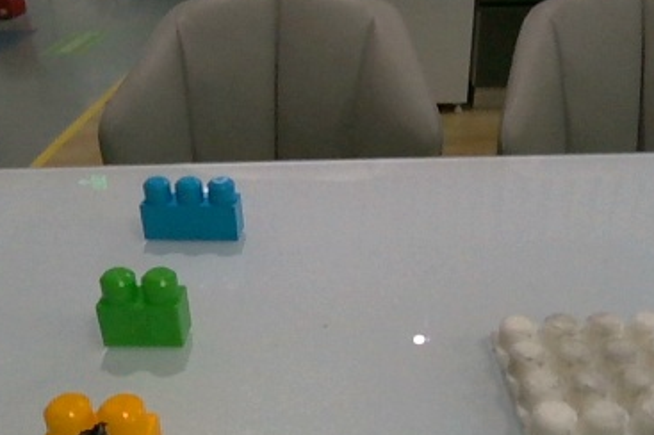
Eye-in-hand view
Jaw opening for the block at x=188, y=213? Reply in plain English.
About 6.3cm.

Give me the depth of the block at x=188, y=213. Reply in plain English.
70.5cm from the camera.

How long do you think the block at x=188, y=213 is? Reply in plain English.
Best guess, 10.1cm.

